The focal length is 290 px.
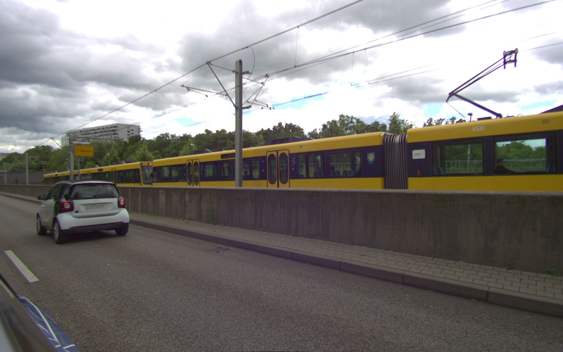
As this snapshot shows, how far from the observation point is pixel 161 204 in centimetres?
1068

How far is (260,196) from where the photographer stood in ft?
24.0

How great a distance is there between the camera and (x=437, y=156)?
10.1m

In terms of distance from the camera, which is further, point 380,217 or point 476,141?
point 476,141

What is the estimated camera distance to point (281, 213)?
6903mm

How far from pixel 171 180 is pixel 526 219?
67.8 feet

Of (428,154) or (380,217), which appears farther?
(428,154)

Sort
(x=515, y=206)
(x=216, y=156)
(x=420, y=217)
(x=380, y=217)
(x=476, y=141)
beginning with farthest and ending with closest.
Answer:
(x=216, y=156) → (x=476, y=141) → (x=380, y=217) → (x=420, y=217) → (x=515, y=206)

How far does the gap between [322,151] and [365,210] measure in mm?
7201

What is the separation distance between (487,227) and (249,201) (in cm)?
506

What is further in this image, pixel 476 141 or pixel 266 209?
pixel 476 141

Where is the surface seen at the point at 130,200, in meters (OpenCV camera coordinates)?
(-3.55, 0.60, 7.09)

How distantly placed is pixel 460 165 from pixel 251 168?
31.0 feet

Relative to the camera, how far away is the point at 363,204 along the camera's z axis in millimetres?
5531

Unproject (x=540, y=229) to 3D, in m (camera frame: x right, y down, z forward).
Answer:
(3.53, 0.71, 3.92)

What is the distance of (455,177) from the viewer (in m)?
9.50

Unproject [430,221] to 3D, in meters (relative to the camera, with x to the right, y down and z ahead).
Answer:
(2.52, 0.73, 4.81)

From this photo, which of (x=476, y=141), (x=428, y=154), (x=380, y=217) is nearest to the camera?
(x=380, y=217)

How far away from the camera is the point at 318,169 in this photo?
43.6 feet

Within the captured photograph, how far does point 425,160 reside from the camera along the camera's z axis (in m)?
10.2

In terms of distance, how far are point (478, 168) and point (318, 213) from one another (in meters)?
6.17

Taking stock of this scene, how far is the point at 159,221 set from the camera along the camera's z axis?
9.80 metres

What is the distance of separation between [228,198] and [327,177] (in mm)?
5605
